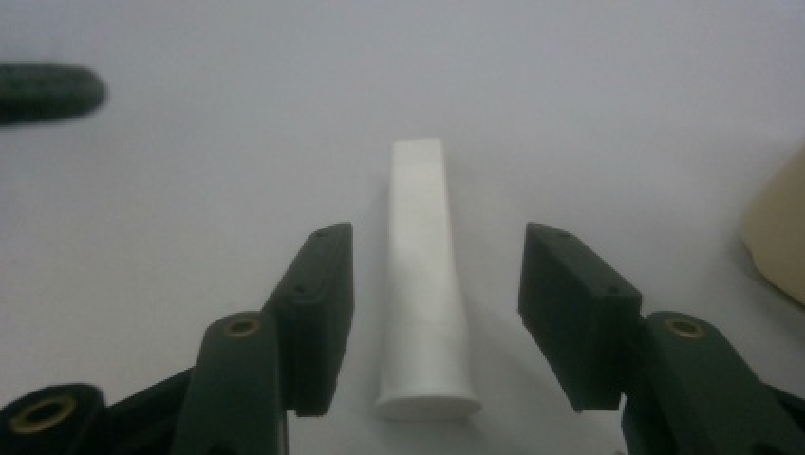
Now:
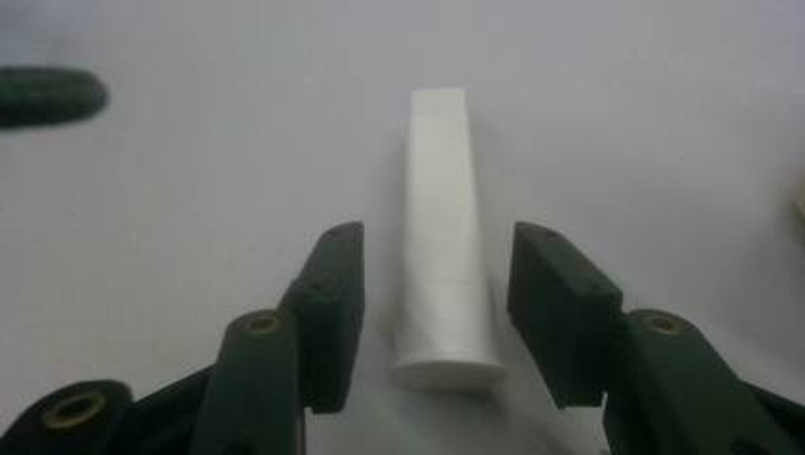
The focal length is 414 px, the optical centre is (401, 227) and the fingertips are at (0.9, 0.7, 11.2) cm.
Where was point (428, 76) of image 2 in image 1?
[409, 133]
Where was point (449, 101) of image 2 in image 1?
[427, 151]
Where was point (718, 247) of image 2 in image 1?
[675, 279]
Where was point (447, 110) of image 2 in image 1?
[425, 161]
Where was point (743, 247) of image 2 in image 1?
[697, 278]
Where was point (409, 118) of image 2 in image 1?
[390, 169]
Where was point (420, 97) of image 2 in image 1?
[401, 148]
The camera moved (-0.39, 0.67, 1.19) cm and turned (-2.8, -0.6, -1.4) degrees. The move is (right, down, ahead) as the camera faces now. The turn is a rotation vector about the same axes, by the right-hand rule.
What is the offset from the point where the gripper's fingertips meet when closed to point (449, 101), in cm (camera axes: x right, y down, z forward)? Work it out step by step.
In image 1: (427, 151)
Lens distortion: small
Corrected for the turn = (427, 151) rotated by (2.8, 0.6, 1.4) degrees = (434, 131)
Shift in y = 131 − 101 = 30 px
Pixels from centre = 131 − 227 = -96 px
Depth = (focal length × move down − pixels from centre × move ahead) ÷ shift = (414 × 0.67 − (-96) × 1.19) ÷ 30 = (277.38 − (-114.24)) ÷ 30 = 391.62 ÷ 30 = 13.1 cm
Right of the camera = (x − centre x) × depth ÷ focal length = (449 − 401) × 13.1 ÷ 414 = 1.5 cm
Down from the camera = (y − centre y) × depth ÷ focal length = (101 − 227) × 13.1 ÷ 414 = -4.0 cm
From the fingertips = (right, down, depth) − fingertips = (1.5, -4.0, 13.1) − (0.9, 0.7, 11.2) = (0.6, -4.7, 1.9) cm
Between the fingers? no
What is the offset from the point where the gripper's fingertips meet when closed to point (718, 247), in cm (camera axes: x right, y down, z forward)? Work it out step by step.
In image 1: (675, 279)
Lens distortion: small
Corrected for the turn = (675, 279) rotated by (2.8, 0.6, 1.4) degrees = (679, 266)
Shift in x = 679 − 718 = -39 px
Pixels from centre = 679 − 401 = 278 px
Depth = (focal length × move right − pixels from centre × move ahead) ÷ shift = (414 × (-0.39) − 278 × 1.19) ÷ (-39) = (-161.46 − 330.82) ÷ (-39) = -492.28 ÷ (-39) = 12.6 cm
Right of the camera = (x − centre x) × depth ÷ focal length = (718 − 401) × 12.6 ÷ 414 = 9.6 cm
Down from the camera = (y − centre y) × depth ÷ focal length = (247 − 227) × 12.6 ÷ 414 = 0.6 cm
From the fingertips = (right, down, depth) − fingertips = (9.6, 0.6, 12.6) − (0.9, 0.7, 11.2) = (8.7, -0.1, 1.4) cm
Between the fingers? no
